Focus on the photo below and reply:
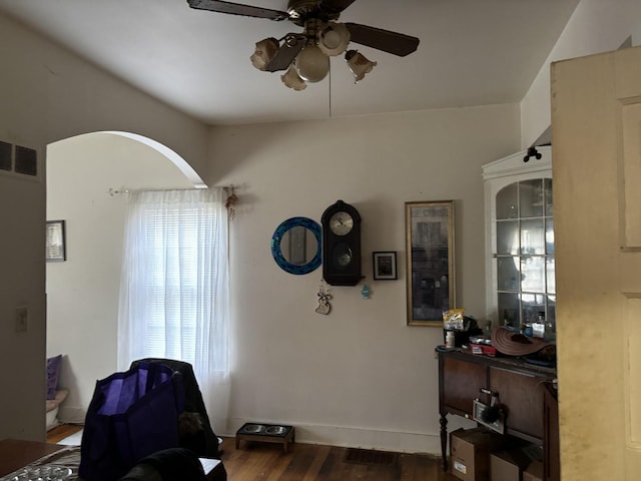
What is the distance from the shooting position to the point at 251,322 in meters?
3.38

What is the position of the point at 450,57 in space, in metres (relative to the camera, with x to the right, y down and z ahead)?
(0.68, -0.95, 2.25)

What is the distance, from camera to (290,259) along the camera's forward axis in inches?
130

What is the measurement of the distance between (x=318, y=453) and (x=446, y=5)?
2.83 meters

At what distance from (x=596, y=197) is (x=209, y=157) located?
2927 mm

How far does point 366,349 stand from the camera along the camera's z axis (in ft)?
10.4

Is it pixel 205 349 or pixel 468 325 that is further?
pixel 205 349

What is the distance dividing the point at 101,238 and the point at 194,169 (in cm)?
108

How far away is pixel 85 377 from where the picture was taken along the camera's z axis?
3627 millimetres

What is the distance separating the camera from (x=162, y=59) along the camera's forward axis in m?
2.23

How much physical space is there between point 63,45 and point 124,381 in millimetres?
1693

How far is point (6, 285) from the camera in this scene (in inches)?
71.9

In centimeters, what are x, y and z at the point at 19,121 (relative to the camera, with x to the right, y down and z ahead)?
(-131, -52, 188)

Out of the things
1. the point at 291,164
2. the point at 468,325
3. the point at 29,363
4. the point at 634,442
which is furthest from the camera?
the point at 291,164

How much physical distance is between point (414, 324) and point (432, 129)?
55.0 inches

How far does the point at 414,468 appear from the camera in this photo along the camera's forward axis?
2.81 m

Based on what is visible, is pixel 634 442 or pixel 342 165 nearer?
pixel 634 442

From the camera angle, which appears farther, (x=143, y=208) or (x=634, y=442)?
(x=143, y=208)

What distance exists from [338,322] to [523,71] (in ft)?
6.60

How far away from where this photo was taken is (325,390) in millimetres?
3225

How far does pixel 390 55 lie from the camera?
2227mm

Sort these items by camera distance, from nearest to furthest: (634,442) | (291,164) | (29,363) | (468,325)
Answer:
(634,442)
(29,363)
(468,325)
(291,164)

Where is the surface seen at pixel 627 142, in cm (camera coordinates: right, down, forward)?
(76, -24, 107)
